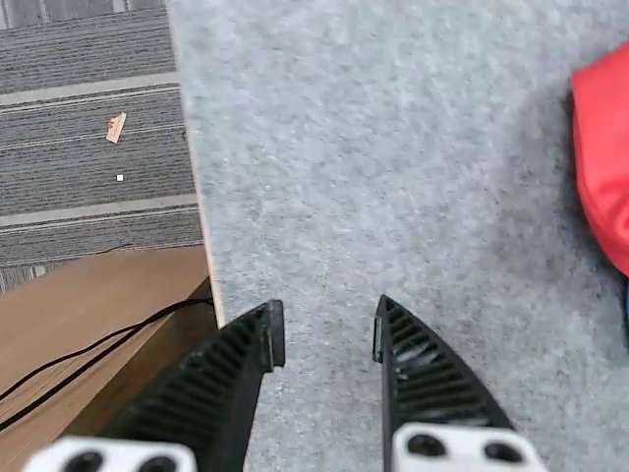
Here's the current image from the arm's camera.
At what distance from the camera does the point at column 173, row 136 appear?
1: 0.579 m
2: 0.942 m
2
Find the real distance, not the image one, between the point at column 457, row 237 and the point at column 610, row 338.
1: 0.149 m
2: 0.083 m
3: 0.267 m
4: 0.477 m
2
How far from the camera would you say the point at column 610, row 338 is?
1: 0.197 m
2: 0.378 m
1
